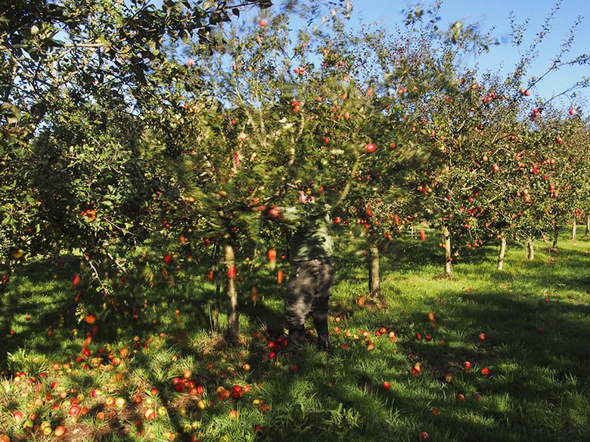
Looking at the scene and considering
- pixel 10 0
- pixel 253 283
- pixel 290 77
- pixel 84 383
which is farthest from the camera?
pixel 253 283

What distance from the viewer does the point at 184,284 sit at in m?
9.41

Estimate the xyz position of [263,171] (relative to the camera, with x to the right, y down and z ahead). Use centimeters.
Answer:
(-27, -42, 356)

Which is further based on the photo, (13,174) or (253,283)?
(253,283)

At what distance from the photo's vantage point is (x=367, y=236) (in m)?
3.65

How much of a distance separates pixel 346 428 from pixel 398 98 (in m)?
3.53

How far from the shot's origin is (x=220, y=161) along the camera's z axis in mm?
4363

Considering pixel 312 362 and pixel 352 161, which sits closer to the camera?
pixel 352 161

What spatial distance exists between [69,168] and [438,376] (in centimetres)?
481

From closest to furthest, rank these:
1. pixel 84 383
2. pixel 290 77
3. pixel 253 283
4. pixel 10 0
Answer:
pixel 10 0, pixel 84 383, pixel 290 77, pixel 253 283

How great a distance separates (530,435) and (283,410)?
7.67 ft

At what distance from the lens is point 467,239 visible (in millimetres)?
7562

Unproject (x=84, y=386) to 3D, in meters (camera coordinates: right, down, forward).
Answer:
(-2.47, 1.94, 4.91)

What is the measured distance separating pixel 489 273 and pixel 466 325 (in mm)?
5196

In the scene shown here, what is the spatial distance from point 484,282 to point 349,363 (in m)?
6.59

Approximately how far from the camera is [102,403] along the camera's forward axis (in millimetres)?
4562

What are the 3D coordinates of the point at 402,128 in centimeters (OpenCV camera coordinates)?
(117, -100, 455)

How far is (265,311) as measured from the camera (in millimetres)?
7672

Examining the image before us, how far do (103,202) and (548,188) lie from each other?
757 centimetres

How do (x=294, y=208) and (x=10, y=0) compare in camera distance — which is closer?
(x=10, y=0)

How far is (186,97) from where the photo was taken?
5.53 m

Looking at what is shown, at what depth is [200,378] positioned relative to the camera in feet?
16.9

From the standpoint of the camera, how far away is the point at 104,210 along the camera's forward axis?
3.80m
